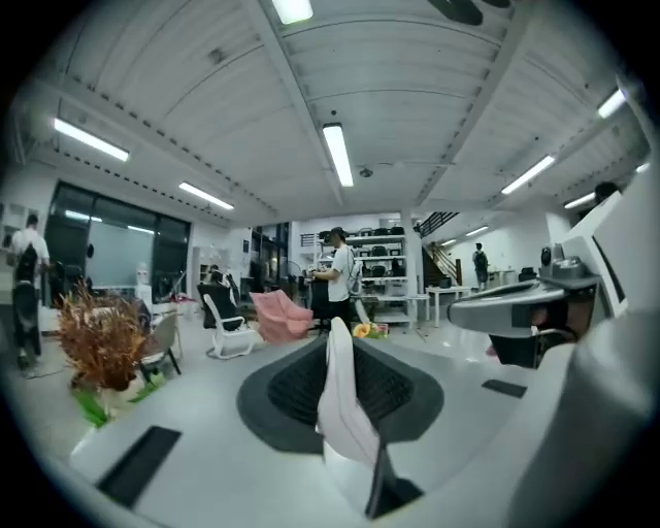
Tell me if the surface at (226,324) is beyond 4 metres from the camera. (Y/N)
N
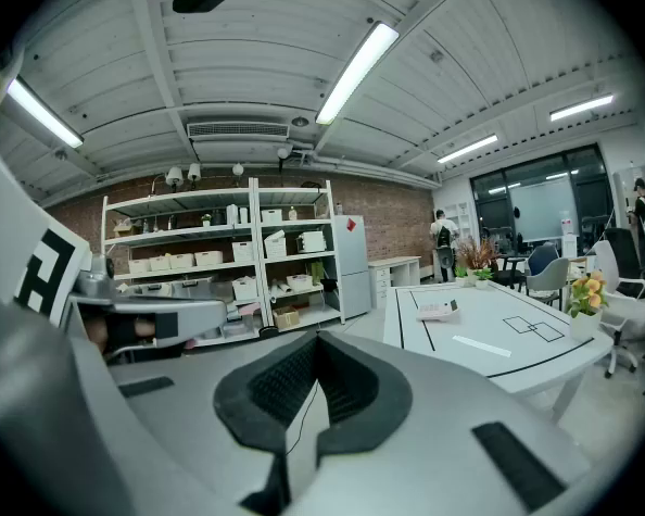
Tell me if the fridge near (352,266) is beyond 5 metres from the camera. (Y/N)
N
